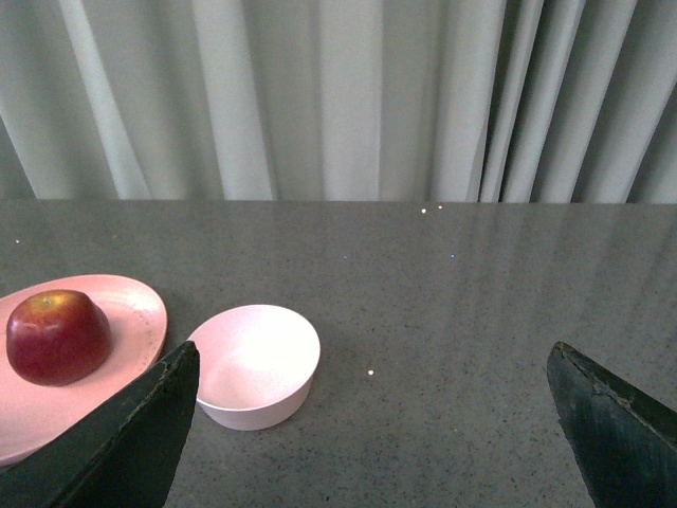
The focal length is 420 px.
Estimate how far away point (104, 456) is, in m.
0.065
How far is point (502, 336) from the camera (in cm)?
44.9
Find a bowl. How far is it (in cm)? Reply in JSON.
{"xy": [259, 349], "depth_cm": 43.1}
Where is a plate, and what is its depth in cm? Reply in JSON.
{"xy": [36, 413], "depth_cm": 36.3}
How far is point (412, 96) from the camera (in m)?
0.631
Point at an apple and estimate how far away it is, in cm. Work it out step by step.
Position in the image: (57, 328)
Edges: (58, 289), (58, 385)
Size in the image = 385 − 289 = 96 px
True size ≈ 8.9 cm
Distance = focal length × true size / size in the image = 420 × 8.9 / 96 = 38.9 cm
